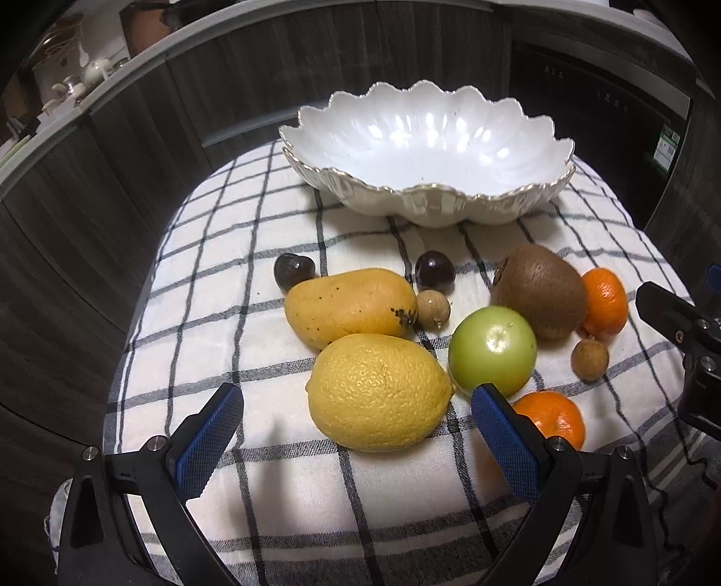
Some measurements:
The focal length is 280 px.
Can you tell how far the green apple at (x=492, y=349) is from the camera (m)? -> 0.116 m
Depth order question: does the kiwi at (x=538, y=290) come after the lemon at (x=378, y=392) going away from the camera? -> yes
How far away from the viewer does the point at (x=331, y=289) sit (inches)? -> 6.0 in
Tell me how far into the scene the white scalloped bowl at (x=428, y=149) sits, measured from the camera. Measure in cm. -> 28.4 cm
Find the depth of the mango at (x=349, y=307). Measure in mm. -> 143 mm
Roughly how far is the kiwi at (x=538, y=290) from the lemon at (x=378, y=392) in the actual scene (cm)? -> 10.2 cm
